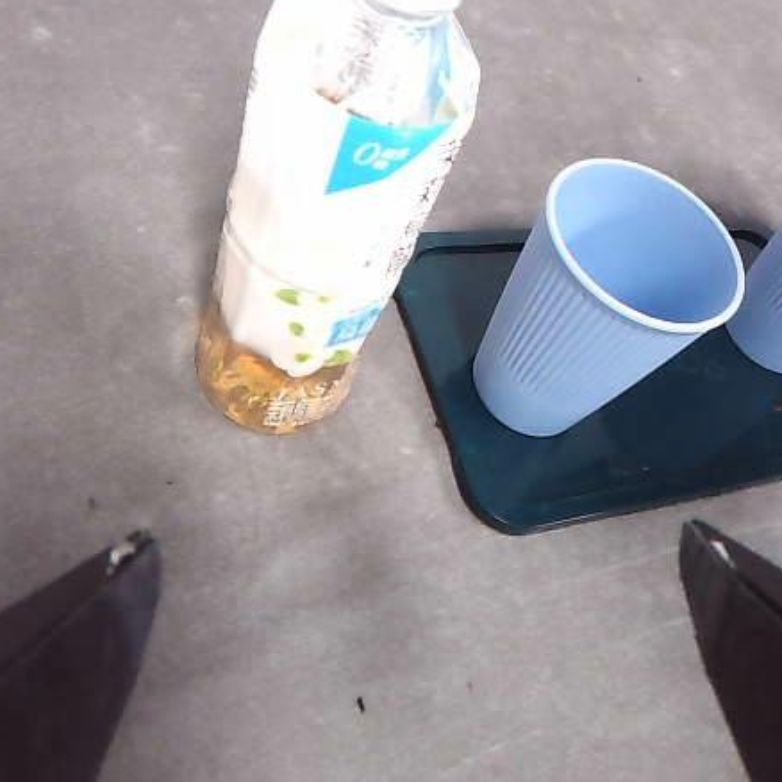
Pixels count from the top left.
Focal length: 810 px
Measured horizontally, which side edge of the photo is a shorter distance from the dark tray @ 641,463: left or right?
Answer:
Right.
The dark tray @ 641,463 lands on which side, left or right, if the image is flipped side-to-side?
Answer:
Left.
